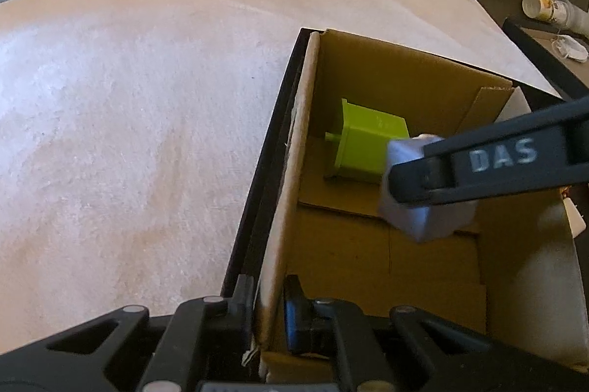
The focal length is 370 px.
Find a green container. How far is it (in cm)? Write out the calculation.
Location: (357, 150)
Edges: (352, 178), (375, 110)
Size in the image = √((375 − 352)² + (178 − 110)²) = 72 px
Physical size ≈ 4.9 cm
Distance = focal length × physical size ÷ size in the image = 370 × 4.9 ÷ 72 = 25.2 cm
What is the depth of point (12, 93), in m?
0.326
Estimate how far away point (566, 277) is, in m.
0.134
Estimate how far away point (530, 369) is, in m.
0.055
